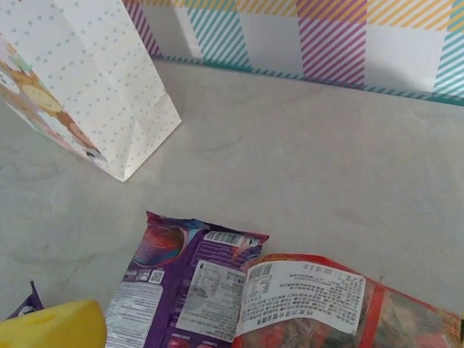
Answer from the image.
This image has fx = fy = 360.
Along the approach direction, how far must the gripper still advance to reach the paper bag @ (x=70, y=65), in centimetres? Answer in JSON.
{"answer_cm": 28.0}
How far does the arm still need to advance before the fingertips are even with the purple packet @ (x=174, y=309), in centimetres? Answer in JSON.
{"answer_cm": 15.7}
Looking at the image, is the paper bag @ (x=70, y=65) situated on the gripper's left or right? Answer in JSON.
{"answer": "left"}
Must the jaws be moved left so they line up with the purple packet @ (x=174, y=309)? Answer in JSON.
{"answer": true}
